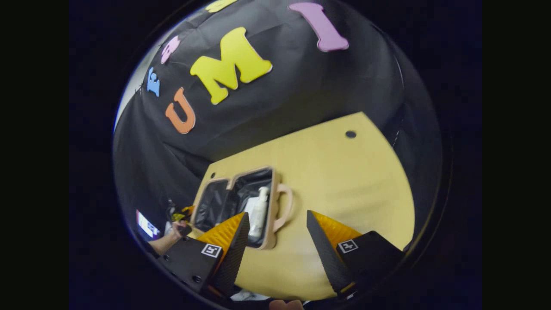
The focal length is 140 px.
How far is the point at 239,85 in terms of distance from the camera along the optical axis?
536 millimetres

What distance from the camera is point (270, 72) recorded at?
483mm

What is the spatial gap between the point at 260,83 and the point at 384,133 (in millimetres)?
810

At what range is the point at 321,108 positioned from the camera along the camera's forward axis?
61.6 centimetres

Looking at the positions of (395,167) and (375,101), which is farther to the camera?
(375,101)

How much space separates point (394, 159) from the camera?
1.189 feet

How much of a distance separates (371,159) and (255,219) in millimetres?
469

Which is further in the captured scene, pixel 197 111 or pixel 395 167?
pixel 197 111

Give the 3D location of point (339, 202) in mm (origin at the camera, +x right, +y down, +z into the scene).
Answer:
(200, 119, 390)

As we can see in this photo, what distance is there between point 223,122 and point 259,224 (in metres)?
0.61

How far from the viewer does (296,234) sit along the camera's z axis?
39.0cm

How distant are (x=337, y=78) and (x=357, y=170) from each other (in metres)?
0.48

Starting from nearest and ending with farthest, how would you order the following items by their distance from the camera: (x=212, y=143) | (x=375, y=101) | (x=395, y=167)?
1. (x=395, y=167)
2. (x=375, y=101)
3. (x=212, y=143)

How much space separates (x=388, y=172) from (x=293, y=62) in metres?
0.60

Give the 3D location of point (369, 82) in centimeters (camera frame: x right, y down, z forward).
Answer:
(47.1, -47.6, 45.3)

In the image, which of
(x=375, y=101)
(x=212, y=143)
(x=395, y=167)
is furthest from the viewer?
(x=212, y=143)

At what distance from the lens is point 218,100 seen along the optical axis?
23.71 inches

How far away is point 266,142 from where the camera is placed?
803mm

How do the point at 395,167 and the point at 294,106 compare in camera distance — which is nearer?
the point at 395,167

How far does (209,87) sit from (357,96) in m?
0.73

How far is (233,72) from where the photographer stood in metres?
0.48

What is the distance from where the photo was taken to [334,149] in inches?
20.90

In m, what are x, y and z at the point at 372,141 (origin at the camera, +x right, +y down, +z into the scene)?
(0.393, -0.123, 0.458)
